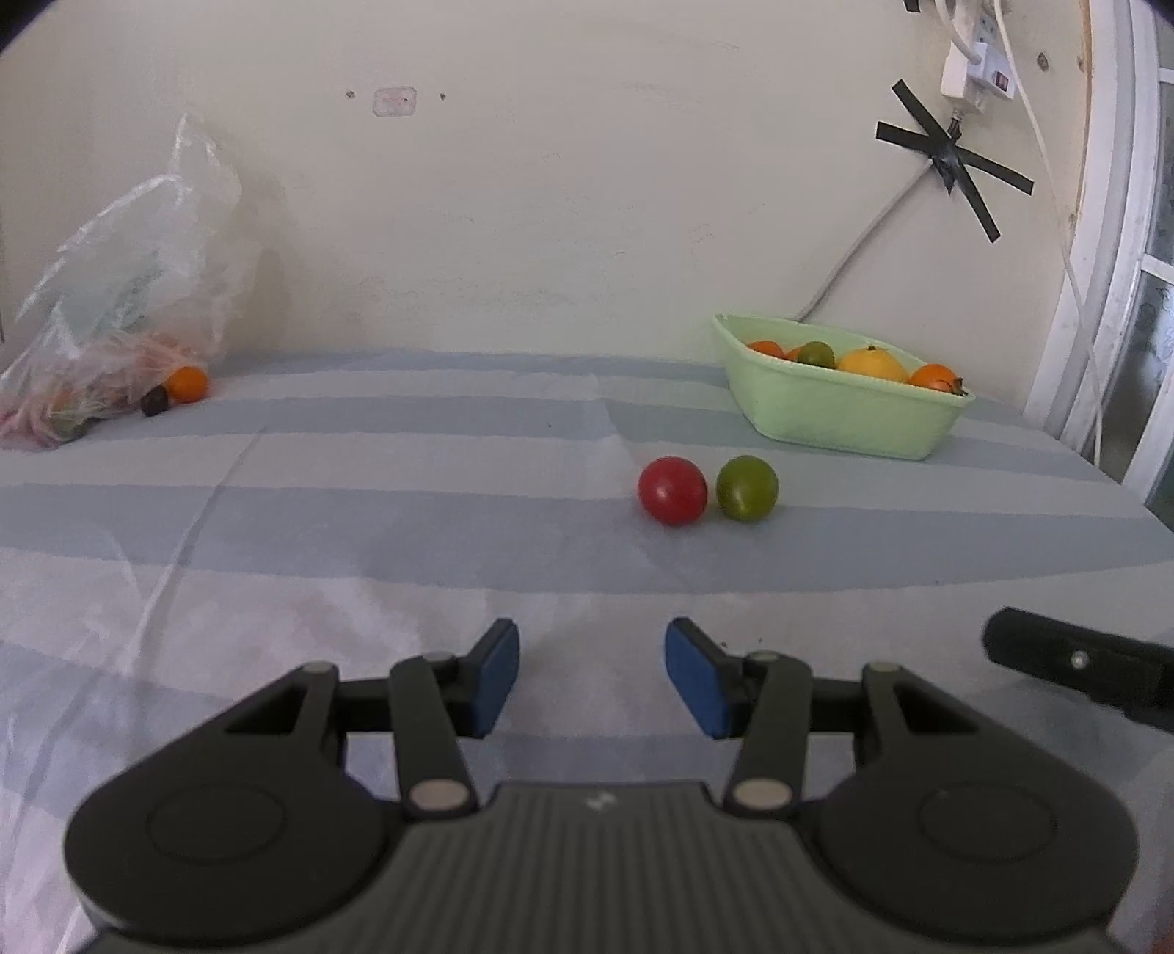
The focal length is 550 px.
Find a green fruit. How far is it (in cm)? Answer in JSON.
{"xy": [747, 489], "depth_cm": 23.2}
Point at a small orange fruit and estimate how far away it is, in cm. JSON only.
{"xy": [186, 384], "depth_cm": 30.9}
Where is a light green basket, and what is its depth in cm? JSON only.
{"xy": [844, 415], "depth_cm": 30.4}
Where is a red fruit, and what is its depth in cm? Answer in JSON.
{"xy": [672, 490], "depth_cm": 22.5}
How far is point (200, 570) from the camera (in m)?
0.177
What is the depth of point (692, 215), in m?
0.404
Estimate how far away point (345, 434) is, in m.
0.282
